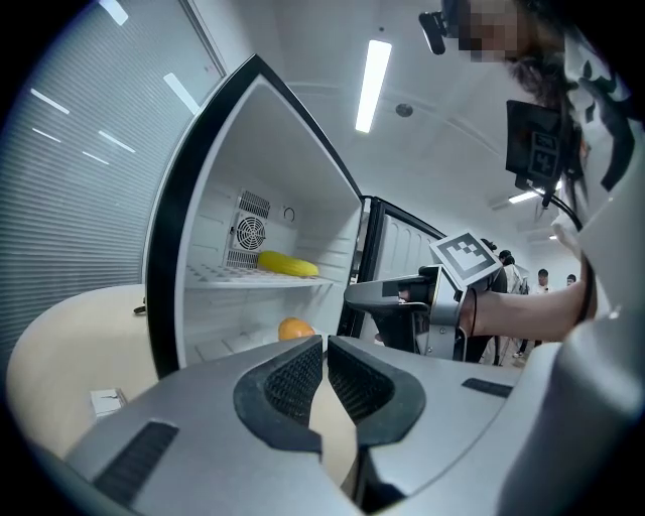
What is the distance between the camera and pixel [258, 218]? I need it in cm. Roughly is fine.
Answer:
I'd say 37 cm.
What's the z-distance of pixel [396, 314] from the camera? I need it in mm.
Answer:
The camera is 199 mm from pixel [396, 314].
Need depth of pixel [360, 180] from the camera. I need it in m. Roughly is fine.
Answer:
Maybe 2.76 m.
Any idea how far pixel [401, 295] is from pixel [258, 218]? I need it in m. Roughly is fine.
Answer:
That's roughly 0.36 m.
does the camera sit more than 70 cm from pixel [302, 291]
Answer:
Nope
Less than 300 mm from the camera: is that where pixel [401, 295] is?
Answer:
Yep
